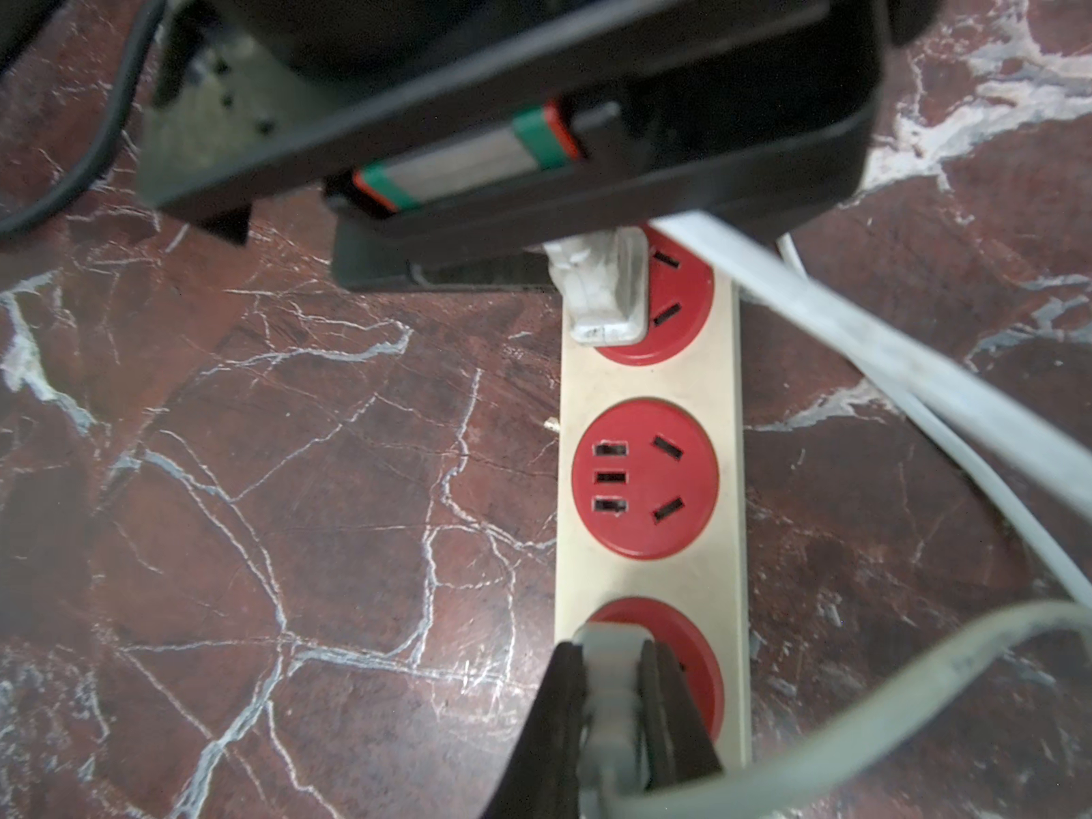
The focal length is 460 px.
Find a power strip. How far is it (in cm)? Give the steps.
Pixel: (697, 578)
Endpoints: (557, 524), (744, 520)
Apparent span = sqrt((744 - 557)^2 + (524 - 520)^2) = 187 px
True span: about 4.7 cm
Depth = focal length * true span / apparent span = 460 * 4.7 / 187 = 11.6 cm
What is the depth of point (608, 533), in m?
0.114
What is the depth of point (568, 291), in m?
0.103
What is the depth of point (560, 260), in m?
0.096
